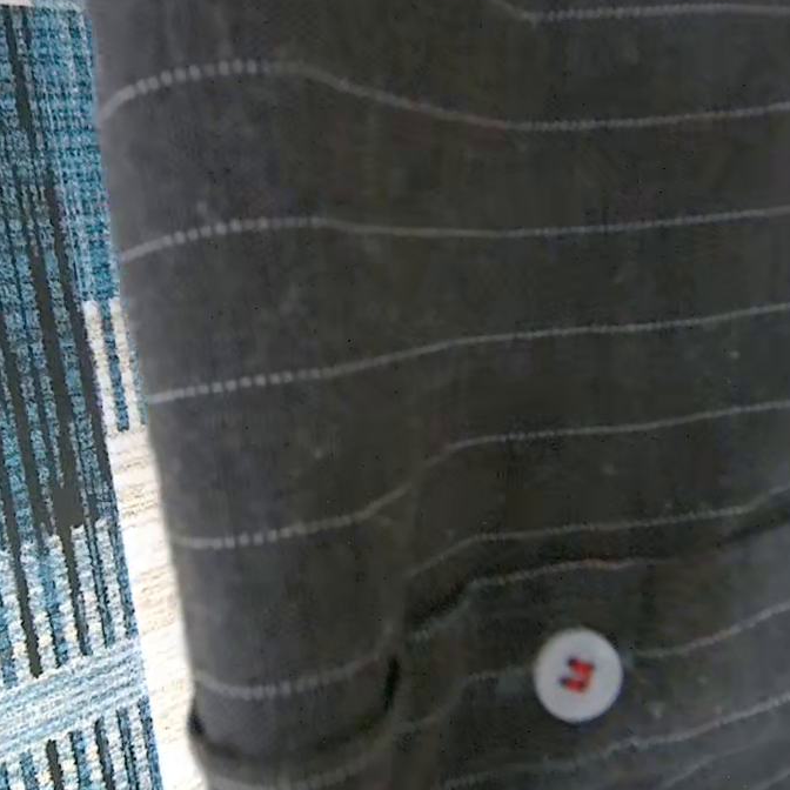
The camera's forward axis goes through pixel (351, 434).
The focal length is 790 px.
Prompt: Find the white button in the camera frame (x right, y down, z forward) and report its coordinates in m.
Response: [0.034, 0.030, 0.101]

